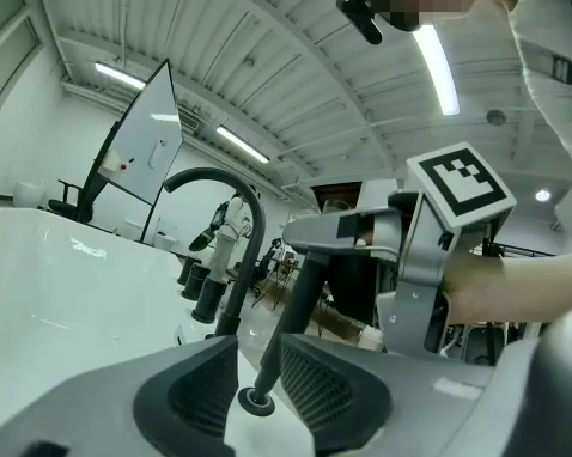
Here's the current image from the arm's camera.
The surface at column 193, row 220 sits 387 centimeters from the camera.
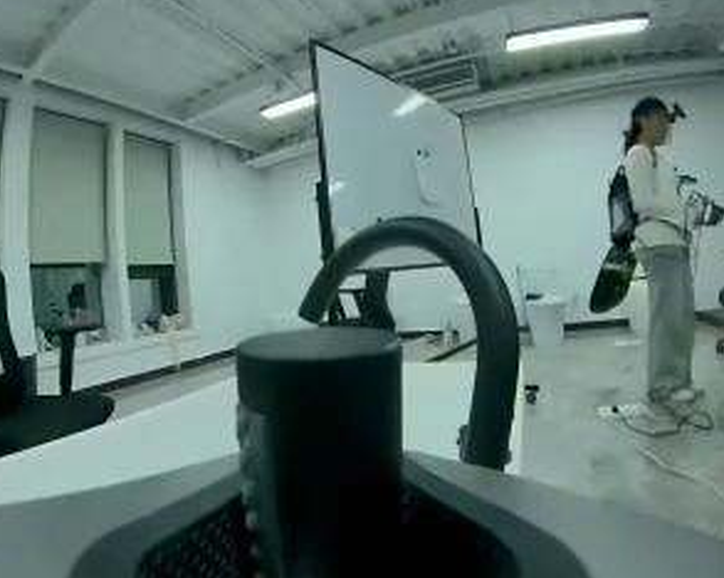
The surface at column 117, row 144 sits 315 centimeters from the camera.
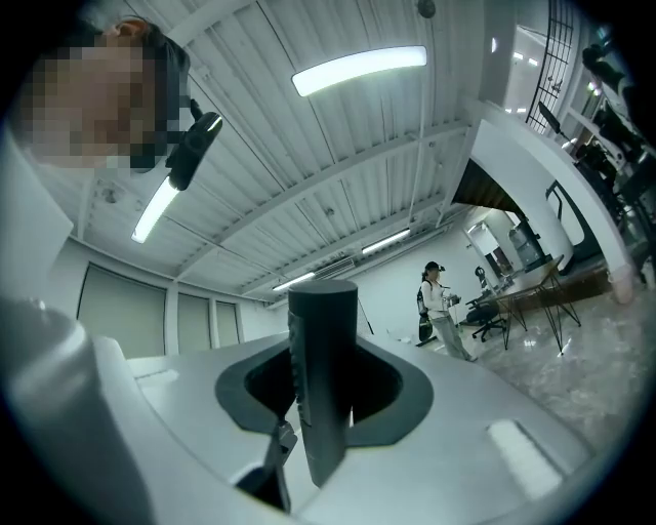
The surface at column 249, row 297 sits 400 centimeters from the camera.
